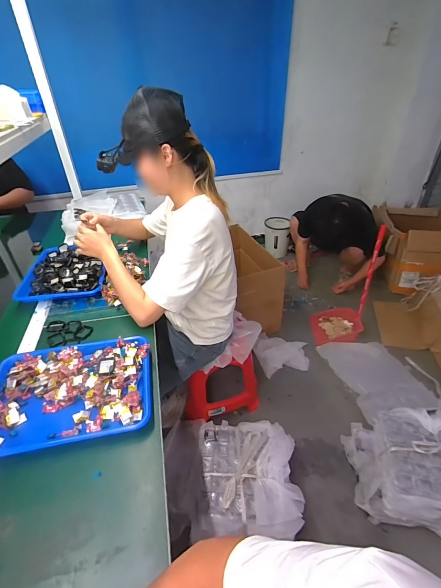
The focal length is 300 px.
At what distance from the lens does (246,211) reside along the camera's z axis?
2.37m

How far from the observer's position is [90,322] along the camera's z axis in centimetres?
81.6

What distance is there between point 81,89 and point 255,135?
1.18 meters

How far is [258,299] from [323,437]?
2.401 ft

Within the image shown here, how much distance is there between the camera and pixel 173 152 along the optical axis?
30.03 inches

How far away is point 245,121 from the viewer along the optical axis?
6.710 feet

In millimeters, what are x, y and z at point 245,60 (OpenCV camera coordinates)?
(155, -1469, 1866)

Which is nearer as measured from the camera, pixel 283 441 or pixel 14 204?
pixel 283 441

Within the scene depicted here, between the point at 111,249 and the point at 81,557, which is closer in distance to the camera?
the point at 81,557

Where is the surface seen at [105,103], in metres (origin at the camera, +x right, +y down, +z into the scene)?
(-0.786, -1.302, 2.027)

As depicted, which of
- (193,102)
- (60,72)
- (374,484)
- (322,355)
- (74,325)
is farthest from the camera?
(193,102)

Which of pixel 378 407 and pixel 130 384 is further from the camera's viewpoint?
pixel 378 407

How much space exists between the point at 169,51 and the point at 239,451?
2.32 metres

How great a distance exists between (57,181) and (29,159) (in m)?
0.19

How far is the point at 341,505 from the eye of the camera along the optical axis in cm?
103.1

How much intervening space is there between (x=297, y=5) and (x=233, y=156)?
42.28 inches

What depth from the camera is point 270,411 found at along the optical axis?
4.550ft

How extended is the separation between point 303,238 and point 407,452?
136.1 centimetres

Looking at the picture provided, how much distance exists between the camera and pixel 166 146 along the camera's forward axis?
0.74 meters

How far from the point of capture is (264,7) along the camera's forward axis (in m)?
1.69

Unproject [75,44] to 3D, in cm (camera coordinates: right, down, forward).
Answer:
(-85.9, -148.3, 176.1)

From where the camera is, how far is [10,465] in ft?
1.73

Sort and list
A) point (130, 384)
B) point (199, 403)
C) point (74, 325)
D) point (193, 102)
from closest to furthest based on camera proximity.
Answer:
point (130, 384)
point (74, 325)
point (199, 403)
point (193, 102)
